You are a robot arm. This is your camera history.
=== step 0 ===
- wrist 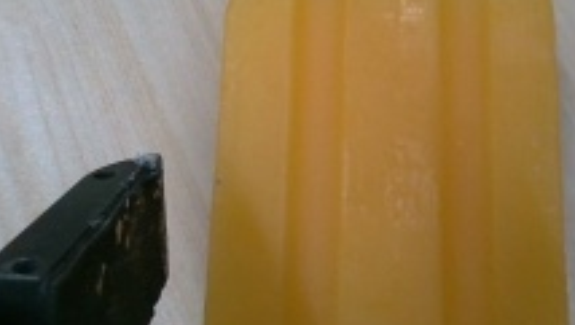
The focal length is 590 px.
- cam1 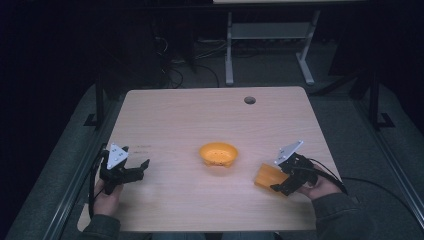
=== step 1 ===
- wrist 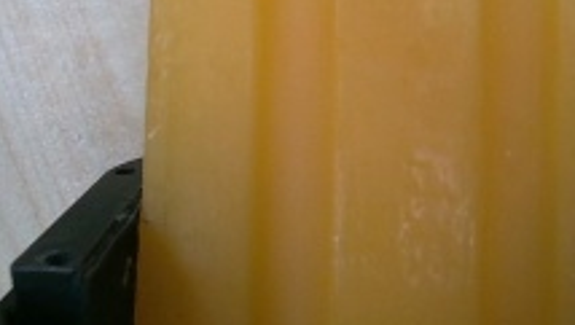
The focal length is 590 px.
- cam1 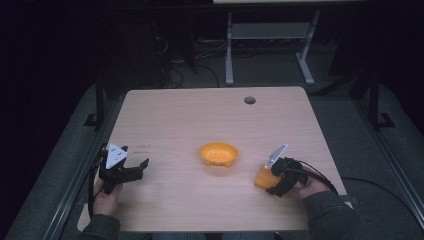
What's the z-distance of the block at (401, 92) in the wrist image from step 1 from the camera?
Looks like 7.4 centimetres.

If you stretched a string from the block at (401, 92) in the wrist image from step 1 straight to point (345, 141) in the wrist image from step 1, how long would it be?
That's roughly 1.0 centimetres.

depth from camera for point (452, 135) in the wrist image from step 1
The camera is 7.4 centimetres from point (452, 135) in the wrist image from step 1.

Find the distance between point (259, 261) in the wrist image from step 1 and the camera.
The depth is 7.7 centimetres.

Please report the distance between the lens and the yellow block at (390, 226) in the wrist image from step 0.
11.7 centimetres from the camera.

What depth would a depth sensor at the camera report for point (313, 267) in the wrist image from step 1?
Approximately 7.5 centimetres.

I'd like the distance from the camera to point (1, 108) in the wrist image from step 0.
That's 15.3 centimetres.

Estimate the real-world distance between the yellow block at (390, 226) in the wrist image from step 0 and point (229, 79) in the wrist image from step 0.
They're about 4.5 centimetres apart.

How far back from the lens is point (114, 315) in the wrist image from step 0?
Its depth is about 7.9 centimetres.

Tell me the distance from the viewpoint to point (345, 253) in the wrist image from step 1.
Estimated at 7.4 centimetres.

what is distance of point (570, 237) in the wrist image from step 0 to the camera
About 14.5 centimetres from the camera.

